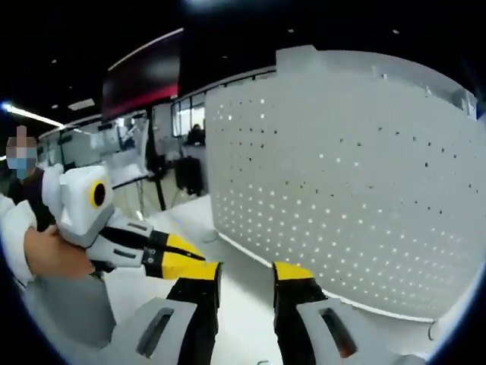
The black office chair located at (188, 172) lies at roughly 2596mm from the camera.
